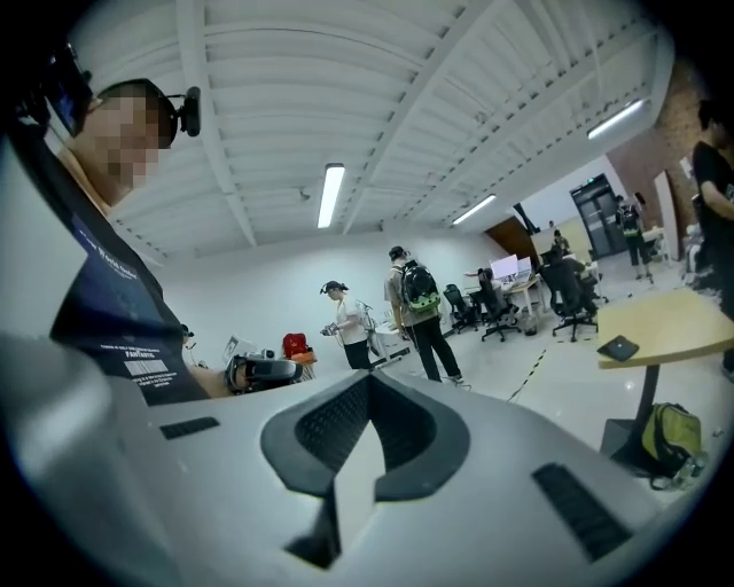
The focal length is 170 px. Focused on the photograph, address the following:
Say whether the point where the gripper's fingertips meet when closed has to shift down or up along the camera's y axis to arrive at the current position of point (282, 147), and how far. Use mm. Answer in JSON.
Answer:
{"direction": "up", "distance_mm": 1500}

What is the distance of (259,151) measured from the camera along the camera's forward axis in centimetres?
134.3

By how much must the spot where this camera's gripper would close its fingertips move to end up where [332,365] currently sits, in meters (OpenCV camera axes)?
(-0.634, 1.329, 2.709)

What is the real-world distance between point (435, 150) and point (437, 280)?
9.122 ft

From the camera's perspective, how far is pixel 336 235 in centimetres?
344.6

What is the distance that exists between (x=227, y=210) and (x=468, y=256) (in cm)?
569.0

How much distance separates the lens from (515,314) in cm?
298.2

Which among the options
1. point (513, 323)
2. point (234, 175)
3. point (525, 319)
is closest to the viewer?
point (234, 175)

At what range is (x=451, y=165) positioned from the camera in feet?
7.803

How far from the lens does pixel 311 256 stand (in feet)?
10.412

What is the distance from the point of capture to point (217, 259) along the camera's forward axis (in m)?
2.551

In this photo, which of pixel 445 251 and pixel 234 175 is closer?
pixel 234 175

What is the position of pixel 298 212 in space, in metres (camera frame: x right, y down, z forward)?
(-1.172, -1.225, 2.653)

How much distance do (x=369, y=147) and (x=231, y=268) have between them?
2.960 metres

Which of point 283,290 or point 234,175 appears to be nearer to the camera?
point 234,175

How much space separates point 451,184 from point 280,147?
270.4 centimetres

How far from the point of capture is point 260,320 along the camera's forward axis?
102.78 inches

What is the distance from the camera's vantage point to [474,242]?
499.3cm

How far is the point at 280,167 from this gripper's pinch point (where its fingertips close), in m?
2.353

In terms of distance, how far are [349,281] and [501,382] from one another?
110.77 inches

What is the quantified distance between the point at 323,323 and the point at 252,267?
5.385ft

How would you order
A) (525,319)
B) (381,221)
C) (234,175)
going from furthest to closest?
(381,221)
(525,319)
(234,175)

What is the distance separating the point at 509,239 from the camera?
16.109 feet

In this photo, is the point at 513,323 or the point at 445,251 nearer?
the point at 513,323

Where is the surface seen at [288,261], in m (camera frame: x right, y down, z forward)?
(-1.482, -0.440, 3.004)

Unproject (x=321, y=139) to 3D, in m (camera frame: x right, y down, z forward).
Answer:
(-0.500, -1.556, 1.477)

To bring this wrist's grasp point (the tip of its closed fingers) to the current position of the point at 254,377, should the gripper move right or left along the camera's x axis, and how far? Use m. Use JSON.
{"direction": "left", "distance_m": 0.180}
